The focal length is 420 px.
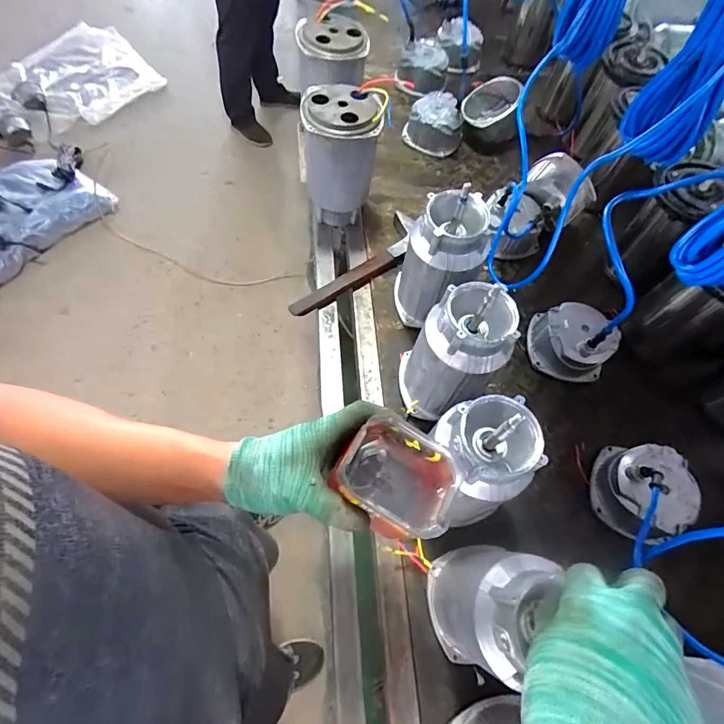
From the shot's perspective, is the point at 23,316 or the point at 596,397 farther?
the point at 23,316

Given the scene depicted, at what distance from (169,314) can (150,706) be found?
165.7 cm

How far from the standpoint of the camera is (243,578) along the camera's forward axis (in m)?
0.448

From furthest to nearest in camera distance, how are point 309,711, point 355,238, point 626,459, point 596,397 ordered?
point 309,711 → point 355,238 → point 596,397 → point 626,459

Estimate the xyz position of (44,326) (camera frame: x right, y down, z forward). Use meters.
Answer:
(-1.265, -0.140, 1.668)

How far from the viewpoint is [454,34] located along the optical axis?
1125 millimetres

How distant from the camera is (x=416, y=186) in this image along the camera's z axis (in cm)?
95.6

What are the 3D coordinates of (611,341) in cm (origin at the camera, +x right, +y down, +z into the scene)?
(40.9, -3.4, 68.8)

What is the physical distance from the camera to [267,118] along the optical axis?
7.252 feet

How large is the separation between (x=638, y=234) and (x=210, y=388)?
145.8 cm

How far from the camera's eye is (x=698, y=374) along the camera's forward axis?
771 mm

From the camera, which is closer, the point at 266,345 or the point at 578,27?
the point at 578,27

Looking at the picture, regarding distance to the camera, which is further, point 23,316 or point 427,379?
point 23,316

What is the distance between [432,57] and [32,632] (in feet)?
4.043

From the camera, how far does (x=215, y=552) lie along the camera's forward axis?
441mm

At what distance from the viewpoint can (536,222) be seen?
0.800 m

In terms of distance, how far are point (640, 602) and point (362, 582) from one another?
108.4 cm

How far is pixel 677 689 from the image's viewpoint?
0.802 ft

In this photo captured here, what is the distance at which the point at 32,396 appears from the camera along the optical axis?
0.361 m

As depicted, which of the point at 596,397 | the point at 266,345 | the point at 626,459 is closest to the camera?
the point at 626,459

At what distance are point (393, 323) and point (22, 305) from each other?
1712 mm

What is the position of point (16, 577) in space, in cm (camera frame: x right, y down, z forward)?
(-16.5, 10.3, 20.0)

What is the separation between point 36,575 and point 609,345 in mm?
751
